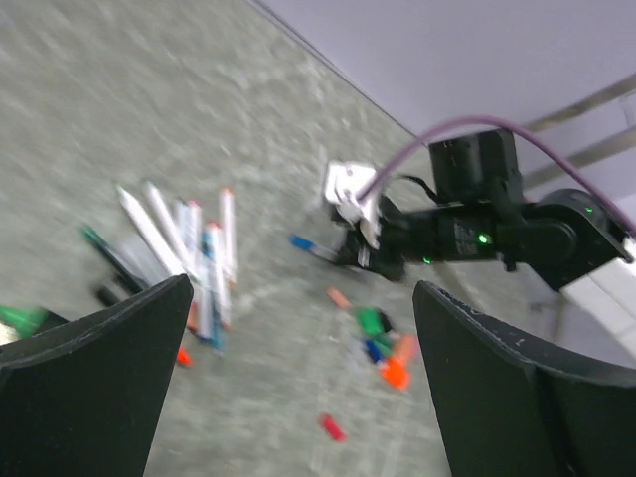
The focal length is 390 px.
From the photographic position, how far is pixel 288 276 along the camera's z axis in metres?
0.453

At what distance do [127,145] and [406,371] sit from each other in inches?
17.13

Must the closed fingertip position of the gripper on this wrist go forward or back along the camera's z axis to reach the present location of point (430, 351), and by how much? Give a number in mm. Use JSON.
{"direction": "back", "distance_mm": 23}

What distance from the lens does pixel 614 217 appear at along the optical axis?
12.52 inches

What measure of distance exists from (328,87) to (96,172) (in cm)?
41.0

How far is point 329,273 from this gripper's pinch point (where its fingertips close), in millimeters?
349

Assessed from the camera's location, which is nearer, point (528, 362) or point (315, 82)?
point (528, 362)

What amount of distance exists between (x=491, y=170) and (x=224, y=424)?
0.326m

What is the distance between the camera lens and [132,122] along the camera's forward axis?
1.286ft

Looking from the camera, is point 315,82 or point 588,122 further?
point 588,122

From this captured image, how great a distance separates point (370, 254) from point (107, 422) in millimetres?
307

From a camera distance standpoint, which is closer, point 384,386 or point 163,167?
point 163,167

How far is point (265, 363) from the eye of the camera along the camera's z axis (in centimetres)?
39.5

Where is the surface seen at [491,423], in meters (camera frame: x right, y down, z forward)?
(0.037, 0.039, 0.083)

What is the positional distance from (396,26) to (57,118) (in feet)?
1.704

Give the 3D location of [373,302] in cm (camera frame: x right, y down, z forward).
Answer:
(7.7, 8.4, 52.9)

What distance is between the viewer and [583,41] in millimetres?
606

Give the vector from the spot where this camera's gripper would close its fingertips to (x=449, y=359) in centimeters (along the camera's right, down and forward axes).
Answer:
(4.3, 1.6, -4.0)

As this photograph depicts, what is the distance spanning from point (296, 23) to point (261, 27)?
0.300 ft

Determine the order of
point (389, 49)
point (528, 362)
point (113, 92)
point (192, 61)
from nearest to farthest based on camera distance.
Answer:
point (528, 362)
point (113, 92)
point (192, 61)
point (389, 49)

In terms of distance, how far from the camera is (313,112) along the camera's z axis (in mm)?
591

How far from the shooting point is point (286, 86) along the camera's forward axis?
56.9 centimetres

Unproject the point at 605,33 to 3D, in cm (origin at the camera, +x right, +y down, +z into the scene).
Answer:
(44.3, -31.8, 59.1)

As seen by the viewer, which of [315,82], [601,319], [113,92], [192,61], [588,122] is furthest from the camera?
[588,122]

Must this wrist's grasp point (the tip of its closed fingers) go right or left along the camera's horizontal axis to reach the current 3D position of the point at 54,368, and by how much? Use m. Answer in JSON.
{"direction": "left", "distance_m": 0.044}

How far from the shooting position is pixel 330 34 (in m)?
0.657

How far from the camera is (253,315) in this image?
406 mm
